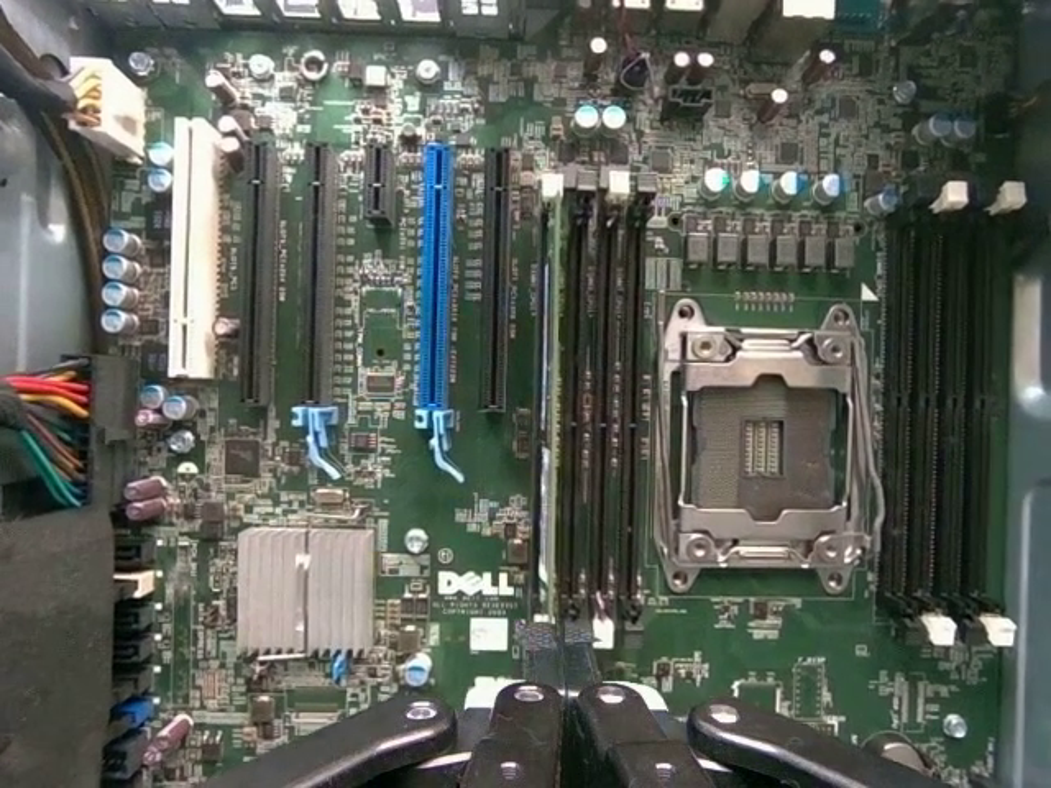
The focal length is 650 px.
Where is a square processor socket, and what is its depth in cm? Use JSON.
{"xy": [767, 483], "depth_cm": 22.9}
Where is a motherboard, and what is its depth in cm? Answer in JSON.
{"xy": [596, 324], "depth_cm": 22.8}
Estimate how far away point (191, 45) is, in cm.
22.6
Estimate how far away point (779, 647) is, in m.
0.231
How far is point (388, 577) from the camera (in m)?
0.228
